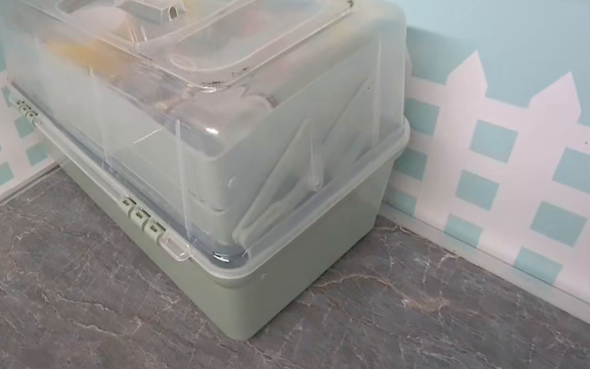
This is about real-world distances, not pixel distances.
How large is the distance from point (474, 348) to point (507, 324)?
0.04 meters

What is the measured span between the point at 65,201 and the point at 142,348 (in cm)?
22.7

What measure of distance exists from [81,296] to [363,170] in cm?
28.3

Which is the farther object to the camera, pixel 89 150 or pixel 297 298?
pixel 297 298

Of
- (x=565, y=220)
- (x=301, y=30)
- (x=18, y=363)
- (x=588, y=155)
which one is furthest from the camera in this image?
(x=565, y=220)

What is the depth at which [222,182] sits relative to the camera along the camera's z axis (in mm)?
291

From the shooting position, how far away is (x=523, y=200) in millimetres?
477

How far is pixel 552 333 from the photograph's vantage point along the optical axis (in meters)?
0.44

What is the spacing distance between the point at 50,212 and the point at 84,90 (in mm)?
214

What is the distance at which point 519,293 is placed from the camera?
464mm

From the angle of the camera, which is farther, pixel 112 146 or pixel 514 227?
pixel 514 227

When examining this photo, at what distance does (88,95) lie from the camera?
35.5cm

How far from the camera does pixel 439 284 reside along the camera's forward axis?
0.46 metres

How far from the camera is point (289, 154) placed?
325mm

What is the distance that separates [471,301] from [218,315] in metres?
0.21

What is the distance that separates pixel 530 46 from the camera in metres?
0.41

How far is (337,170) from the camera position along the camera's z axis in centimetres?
37.1

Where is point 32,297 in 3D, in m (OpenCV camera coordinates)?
(-0.262, 0.110, 0.412)

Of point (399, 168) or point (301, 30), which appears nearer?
point (301, 30)

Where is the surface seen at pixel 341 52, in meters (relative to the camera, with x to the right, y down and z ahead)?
(0.026, -0.083, 0.331)

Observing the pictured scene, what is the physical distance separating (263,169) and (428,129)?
9.07 inches

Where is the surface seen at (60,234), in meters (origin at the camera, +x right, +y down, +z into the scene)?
(-0.267, 0.055, 0.476)

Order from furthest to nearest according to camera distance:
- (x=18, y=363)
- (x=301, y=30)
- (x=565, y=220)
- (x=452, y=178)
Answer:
1. (x=452, y=178)
2. (x=565, y=220)
3. (x=18, y=363)
4. (x=301, y=30)
